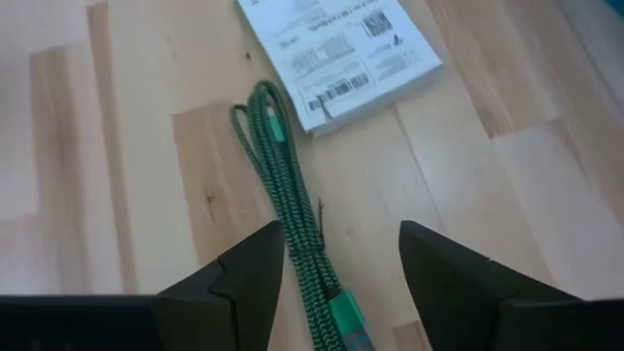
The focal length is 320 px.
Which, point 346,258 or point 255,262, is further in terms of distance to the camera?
point 346,258

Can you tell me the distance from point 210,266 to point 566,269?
0.183 m

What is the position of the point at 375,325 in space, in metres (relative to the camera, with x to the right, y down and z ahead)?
(0.032, 0.076, 0.163)

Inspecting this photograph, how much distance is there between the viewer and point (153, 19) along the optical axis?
0.703 feet

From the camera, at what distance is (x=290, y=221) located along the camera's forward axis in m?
0.165

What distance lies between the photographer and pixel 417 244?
0.091 m

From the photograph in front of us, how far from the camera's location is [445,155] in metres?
0.181

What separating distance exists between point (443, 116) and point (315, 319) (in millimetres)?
133

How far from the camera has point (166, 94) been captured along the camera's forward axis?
0.200 meters

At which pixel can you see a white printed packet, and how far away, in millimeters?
[336, 49], 182 millimeters

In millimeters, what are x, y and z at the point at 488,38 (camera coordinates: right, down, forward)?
(109, -86, 196)

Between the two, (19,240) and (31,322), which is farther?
(19,240)

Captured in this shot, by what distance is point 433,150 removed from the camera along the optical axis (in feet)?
0.596

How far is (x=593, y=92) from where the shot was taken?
7.26 inches

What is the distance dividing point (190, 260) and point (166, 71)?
12.1 centimetres

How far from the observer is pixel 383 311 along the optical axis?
0.538ft

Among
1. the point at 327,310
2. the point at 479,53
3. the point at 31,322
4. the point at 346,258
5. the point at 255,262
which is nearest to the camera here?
the point at 31,322

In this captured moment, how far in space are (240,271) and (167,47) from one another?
19.3 centimetres

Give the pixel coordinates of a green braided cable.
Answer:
(289,210)
